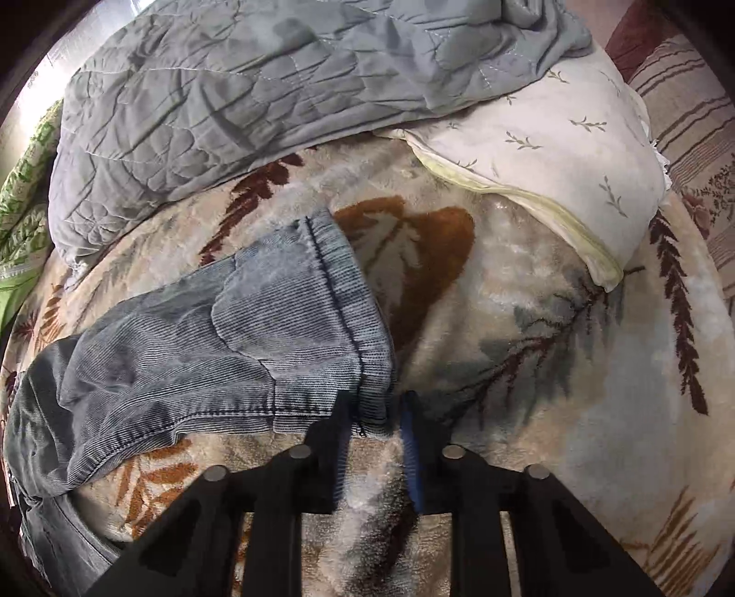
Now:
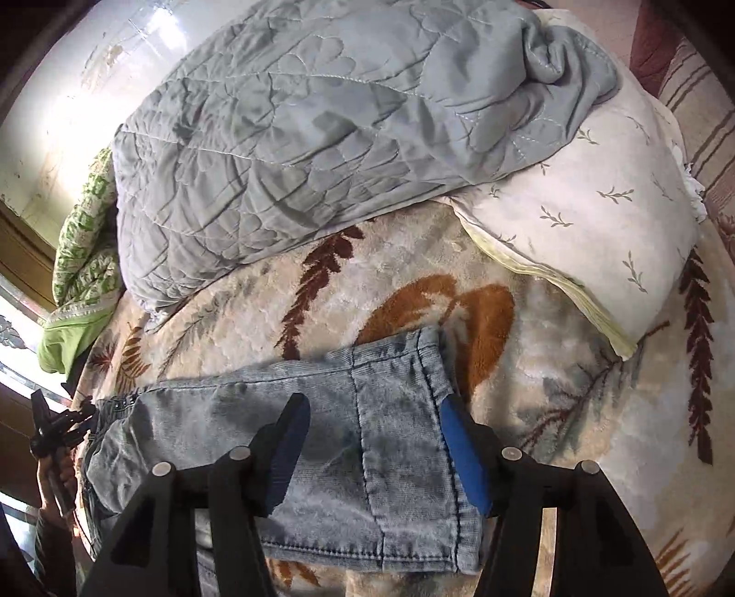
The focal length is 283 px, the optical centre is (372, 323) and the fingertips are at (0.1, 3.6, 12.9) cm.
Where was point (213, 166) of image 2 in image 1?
[158, 81]
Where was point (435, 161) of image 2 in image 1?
[394, 79]
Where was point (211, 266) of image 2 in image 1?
[134, 198]
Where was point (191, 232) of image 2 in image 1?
[119, 155]
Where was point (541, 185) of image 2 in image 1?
[507, 114]
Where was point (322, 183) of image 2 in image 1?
[268, 93]
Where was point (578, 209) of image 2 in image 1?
[547, 134]
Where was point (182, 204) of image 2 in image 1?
[117, 124]
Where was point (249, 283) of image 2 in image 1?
[171, 218]
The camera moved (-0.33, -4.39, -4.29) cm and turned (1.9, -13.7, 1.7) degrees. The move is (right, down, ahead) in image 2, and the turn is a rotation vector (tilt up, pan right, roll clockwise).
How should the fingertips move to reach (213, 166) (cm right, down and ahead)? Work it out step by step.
Match in image 1: (158, 81)
Lens distortion: too large to triangulate
Estimated depth ≈ 19.7 cm
Right of the camera ≈ -14.4 cm
Down from the camera ≈ -14.3 cm
From the fingertips = (right, down, depth) - fingertips = (-14.4, -14.3, 19.7) - (0.1, 3.6, 12.9) = (-14.5, -17.9, 6.8) cm
Between the fingers? no
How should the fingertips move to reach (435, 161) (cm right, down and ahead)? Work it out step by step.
Match in image 1: (394, 79)
Lens distortion: too large to triangulate
Estimated depth ≈ 17.8 cm
Right of the camera ≈ 4.5 cm
Down from the camera ≈ -11.8 cm
From the fingertips = (right, down, depth) - fingertips = (4.5, -11.8, 17.8) - (0.1, 3.6, 12.9) = (4.4, -15.4, 4.9) cm
Between the fingers? no
